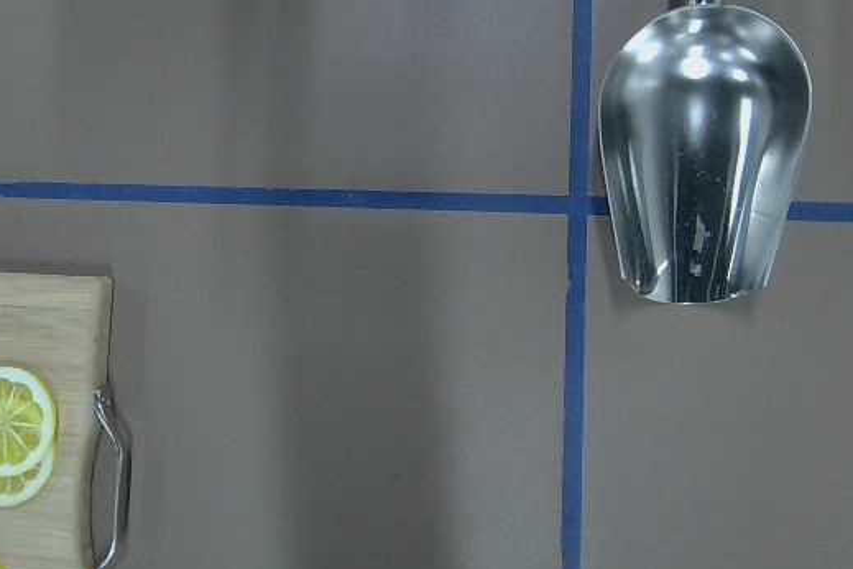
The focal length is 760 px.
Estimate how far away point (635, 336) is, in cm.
39.7
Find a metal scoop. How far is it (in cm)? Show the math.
Pixel: (705, 94)
Endpoints: (627, 41), (807, 75)
Apparent span = sqrt((807 - 627)^2 + (75 - 41)^2) = 183 px
True span ≈ 8.2 cm
Depth = focal length * true span / apparent span = 760 * 8.2 / 183 = 34.1 cm
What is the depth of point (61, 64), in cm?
45.7
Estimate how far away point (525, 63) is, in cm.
41.7
